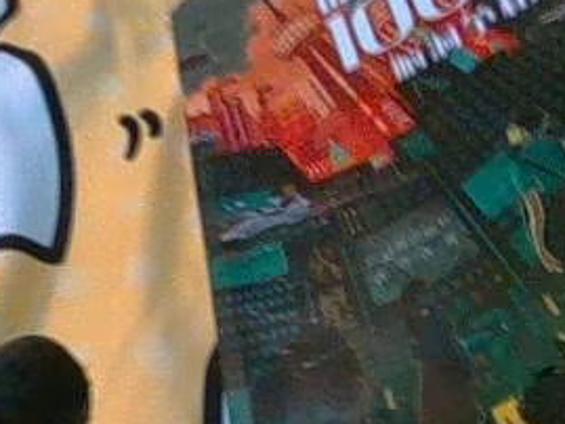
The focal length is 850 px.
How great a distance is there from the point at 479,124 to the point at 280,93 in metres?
0.066

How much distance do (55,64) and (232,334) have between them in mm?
131

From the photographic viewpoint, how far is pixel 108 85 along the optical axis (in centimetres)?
29.3

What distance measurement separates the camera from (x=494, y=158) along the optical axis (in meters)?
0.203

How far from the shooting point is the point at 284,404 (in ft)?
0.637

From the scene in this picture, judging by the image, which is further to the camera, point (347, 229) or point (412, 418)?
point (347, 229)

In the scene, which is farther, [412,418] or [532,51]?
[532,51]

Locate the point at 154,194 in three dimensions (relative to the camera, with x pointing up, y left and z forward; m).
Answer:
(0.005, 0.039, 0.256)

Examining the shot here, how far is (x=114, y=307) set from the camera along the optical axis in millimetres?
230

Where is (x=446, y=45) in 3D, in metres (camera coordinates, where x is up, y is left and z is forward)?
(0.042, -0.042, 0.230)

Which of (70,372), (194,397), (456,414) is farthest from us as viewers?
(194,397)

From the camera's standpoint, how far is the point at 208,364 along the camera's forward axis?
21.3 cm

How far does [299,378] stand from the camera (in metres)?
0.196

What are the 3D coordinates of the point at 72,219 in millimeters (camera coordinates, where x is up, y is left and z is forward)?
(-3, 63, 254)

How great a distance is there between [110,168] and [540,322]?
0.477 feet

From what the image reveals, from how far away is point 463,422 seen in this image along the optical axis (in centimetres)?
17.0

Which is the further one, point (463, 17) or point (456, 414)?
point (463, 17)

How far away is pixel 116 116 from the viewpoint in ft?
0.930

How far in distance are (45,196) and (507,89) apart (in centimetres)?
13.7

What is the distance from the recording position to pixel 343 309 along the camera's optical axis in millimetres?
201

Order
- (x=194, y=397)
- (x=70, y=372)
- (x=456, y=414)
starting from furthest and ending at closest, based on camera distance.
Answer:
(x=194, y=397) > (x=456, y=414) > (x=70, y=372)

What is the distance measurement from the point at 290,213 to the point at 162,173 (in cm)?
5.2
